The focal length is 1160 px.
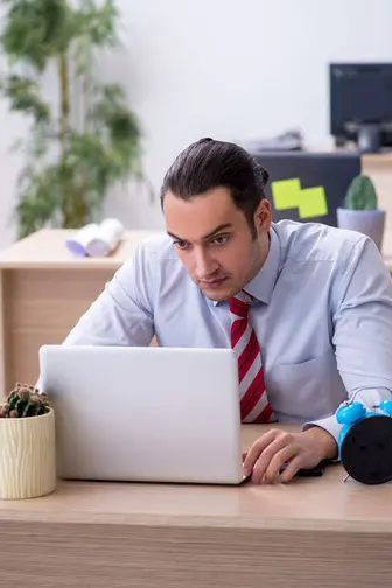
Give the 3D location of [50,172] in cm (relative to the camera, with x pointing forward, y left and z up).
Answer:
(745, 93, 78)

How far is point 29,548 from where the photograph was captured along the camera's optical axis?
1562 millimetres

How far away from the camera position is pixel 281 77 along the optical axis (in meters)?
7.76

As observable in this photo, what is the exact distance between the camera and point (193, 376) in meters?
1.59

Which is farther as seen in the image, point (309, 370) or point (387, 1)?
point (387, 1)

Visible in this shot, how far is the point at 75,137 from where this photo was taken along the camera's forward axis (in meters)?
7.31

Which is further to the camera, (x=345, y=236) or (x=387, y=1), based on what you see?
(x=387, y=1)

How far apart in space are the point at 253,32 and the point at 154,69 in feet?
2.32

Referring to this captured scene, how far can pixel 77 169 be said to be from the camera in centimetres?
753

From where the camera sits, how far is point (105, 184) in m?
7.30

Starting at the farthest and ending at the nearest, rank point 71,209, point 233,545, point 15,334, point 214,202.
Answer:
1. point 71,209
2. point 15,334
3. point 214,202
4. point 233,545

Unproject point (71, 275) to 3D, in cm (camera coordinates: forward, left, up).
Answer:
(378, 40, 6)

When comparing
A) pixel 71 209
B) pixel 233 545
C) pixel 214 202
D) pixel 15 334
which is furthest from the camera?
pixel 71 209

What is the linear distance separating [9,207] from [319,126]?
221 cm

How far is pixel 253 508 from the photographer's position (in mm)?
1550

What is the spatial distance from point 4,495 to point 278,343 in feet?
2.12

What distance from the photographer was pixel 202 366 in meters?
1.58

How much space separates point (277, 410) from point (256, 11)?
5.95 metres

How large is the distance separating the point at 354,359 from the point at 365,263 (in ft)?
0.67

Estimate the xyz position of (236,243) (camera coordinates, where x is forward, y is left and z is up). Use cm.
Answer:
(187, -6, 8)

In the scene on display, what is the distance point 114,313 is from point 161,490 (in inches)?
22.9

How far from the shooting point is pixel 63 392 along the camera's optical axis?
164 cm
